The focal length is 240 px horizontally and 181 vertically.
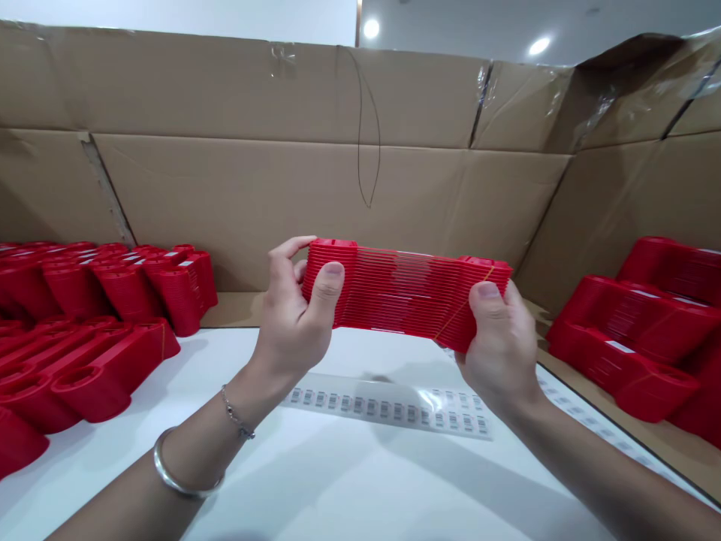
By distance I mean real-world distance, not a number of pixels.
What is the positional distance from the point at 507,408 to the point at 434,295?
0.11 metres

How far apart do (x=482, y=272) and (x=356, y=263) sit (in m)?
0.09

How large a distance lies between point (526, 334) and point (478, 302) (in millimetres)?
48

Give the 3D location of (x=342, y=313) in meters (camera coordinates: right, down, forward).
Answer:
(-0.014, 0.044, 0.187)

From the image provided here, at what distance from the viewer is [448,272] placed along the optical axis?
0.588ft

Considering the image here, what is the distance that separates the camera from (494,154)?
1.731ft

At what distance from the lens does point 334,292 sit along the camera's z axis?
158mm

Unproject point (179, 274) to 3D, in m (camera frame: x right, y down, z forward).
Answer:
(-0.294, 0.009, 0.372)

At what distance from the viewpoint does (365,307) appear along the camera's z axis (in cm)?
18.7

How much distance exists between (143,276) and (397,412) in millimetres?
459

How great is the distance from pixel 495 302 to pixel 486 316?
1.3 cm

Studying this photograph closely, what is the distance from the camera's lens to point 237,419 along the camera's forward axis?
0.14 m

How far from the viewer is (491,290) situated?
6.49 inches

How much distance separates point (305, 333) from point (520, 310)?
0.505 feet

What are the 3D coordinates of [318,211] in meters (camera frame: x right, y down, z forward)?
(-0.090, -0.166, 0.504)

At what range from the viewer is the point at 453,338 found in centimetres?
19.0

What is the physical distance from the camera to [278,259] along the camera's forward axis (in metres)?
0.16

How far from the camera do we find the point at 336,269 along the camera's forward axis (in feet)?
0.53
